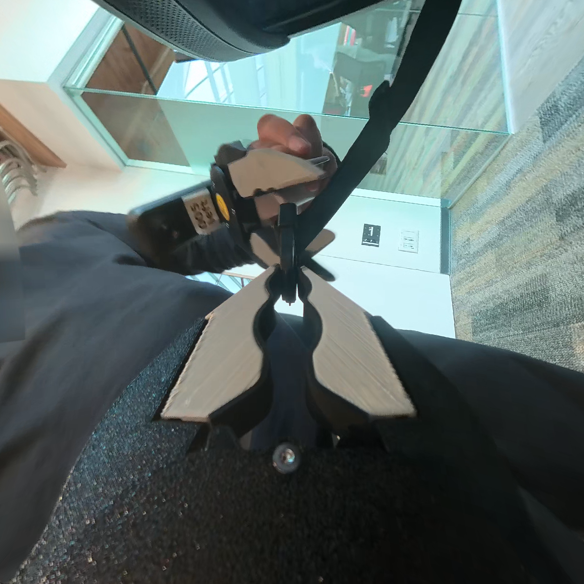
The camera is separated from the black strap at (364, 160) by 0.12 m.
The camera is separated from the surface at (472, 15) by 1.94 m.
The camera is separated from the surface at (249, 233) by 0.23 m.
The camera is separated from the surface at (280, 384) by 0.25 m.
The camera is separated from the surface at (324, 114) by 1.33 m.
The camera is separated from the surface at (360, 277) by 1.64 m.
